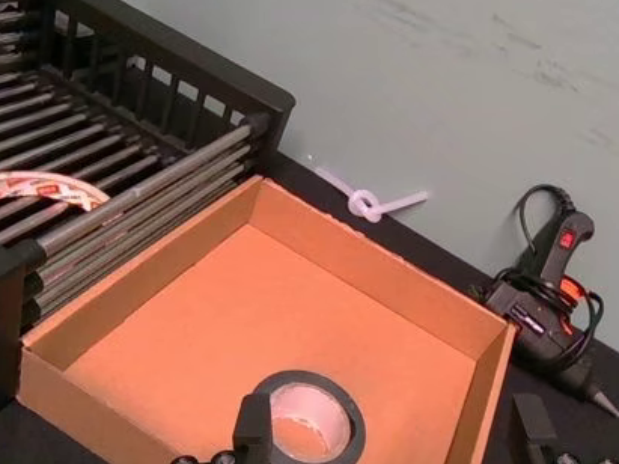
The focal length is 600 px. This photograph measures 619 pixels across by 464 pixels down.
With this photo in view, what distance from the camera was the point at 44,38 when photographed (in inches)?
18.03

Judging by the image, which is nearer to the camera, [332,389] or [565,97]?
[332,389]

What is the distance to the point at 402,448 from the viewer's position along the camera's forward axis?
318 mm

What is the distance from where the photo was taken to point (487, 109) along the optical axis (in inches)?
16.70

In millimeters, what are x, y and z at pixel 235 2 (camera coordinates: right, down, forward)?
(-59, -188, 493)

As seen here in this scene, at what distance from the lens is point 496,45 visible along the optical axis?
1.325 ft

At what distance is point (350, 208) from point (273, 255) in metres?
0.102

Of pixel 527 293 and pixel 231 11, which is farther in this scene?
pixel 231 11

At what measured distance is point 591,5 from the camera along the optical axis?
0.365 meters

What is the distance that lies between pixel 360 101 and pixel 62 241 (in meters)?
0.281

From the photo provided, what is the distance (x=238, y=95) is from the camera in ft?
1.320

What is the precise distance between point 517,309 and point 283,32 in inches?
11.12

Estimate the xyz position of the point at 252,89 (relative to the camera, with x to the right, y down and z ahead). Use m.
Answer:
(-0.037, -0.095, 0.404)

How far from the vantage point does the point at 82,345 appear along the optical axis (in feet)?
0.984

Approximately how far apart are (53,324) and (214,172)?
0.129m

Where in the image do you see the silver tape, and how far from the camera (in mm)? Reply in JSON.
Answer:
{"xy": [306, 434], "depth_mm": 306}

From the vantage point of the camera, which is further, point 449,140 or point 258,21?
point 258,21

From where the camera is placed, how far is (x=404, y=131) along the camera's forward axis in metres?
0.464
